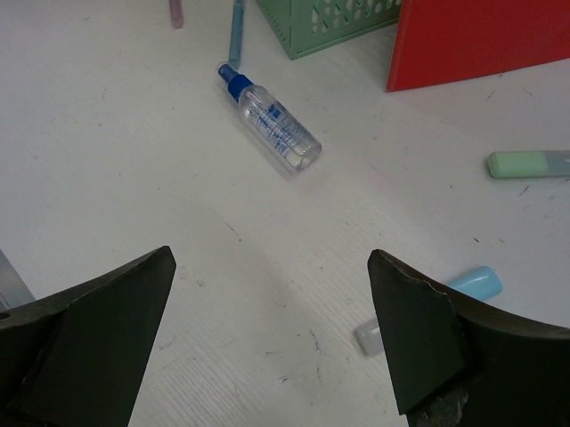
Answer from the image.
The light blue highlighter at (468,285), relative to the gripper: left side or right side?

right

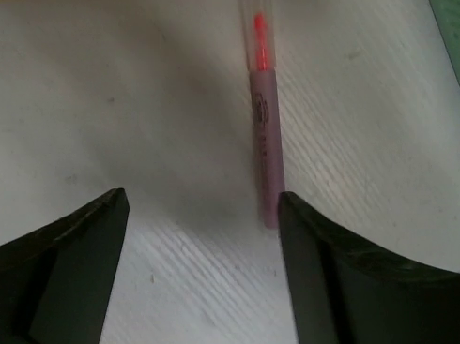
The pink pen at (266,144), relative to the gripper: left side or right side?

right

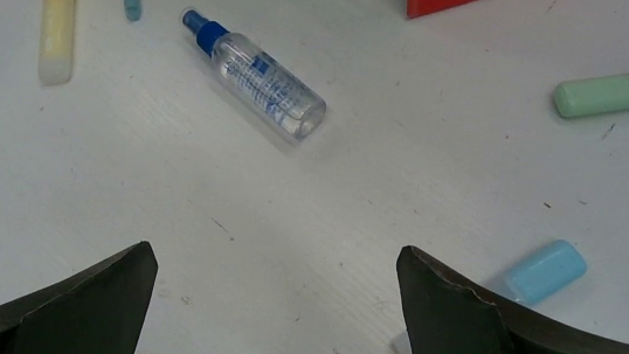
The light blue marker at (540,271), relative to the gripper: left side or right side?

right

